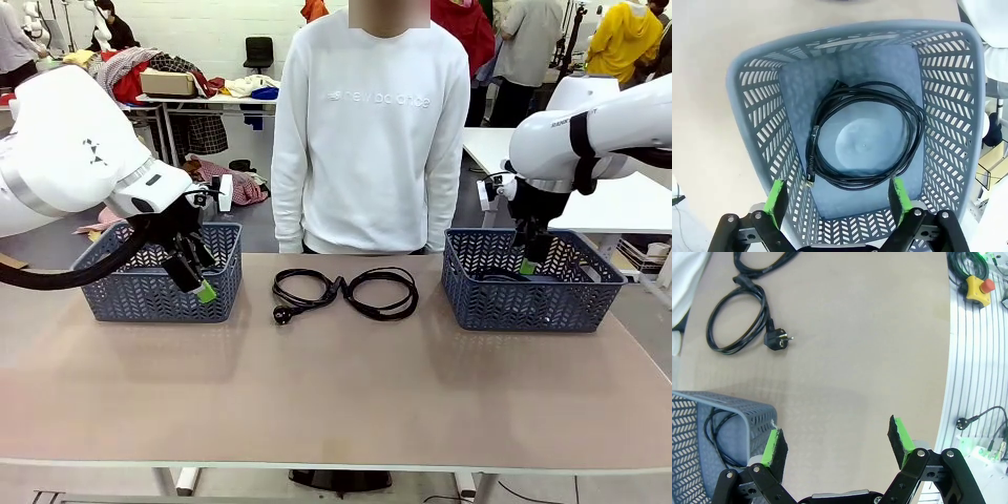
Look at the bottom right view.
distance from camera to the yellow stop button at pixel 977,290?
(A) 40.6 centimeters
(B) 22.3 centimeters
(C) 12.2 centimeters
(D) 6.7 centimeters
A

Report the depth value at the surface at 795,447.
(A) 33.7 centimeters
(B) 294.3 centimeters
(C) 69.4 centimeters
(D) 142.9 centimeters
A

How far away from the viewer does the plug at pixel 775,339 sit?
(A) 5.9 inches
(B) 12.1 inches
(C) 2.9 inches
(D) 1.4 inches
B

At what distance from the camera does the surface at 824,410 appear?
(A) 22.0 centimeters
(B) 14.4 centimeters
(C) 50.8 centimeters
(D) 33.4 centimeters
D

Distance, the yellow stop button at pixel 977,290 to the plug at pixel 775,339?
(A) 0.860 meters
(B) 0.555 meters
B

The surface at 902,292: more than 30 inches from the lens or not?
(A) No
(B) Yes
A

